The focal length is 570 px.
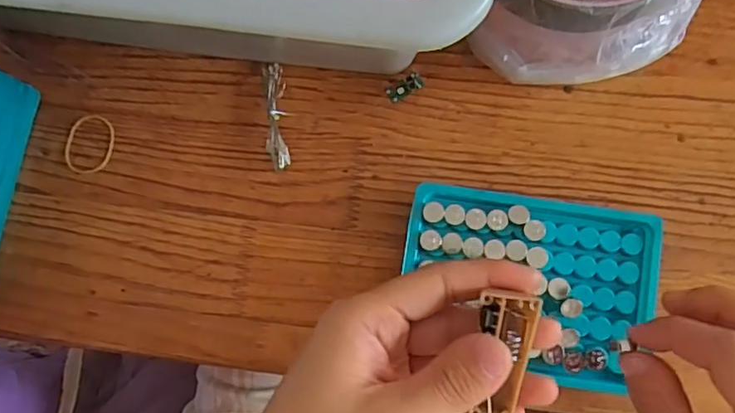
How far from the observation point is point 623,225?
0.299 metres

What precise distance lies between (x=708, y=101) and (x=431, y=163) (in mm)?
163

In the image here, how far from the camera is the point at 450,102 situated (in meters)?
0.331

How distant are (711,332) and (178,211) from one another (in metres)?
0.271

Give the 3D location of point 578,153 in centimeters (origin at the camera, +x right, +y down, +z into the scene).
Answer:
(12.1, -3.1, 31.9)

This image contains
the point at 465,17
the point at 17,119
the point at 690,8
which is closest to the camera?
the point at 465,17

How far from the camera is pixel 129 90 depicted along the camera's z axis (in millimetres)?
342

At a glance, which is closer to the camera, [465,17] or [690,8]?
[465,17]

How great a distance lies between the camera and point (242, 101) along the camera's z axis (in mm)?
341

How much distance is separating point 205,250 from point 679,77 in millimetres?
291

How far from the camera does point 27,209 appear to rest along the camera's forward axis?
33.6 cm

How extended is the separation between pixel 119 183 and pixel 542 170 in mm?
244

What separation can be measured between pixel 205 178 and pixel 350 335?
177 mm

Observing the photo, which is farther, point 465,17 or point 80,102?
point 80,102

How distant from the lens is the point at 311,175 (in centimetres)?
33.0

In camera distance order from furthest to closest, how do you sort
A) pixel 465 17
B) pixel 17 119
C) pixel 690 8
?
1. pixel 17 119
2. pixel 690 8
3. pixel 465 17

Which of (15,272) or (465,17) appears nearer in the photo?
(465,17)

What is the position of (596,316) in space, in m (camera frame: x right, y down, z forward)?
(0.121, 0.058, 0.294)

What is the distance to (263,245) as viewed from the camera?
0.327 metres

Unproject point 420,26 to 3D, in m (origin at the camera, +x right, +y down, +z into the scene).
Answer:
(0.020, -0.068, 0.214)

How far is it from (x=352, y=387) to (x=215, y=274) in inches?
6.44

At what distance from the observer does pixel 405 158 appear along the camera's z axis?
1.072ft

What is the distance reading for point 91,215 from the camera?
1.093 ft
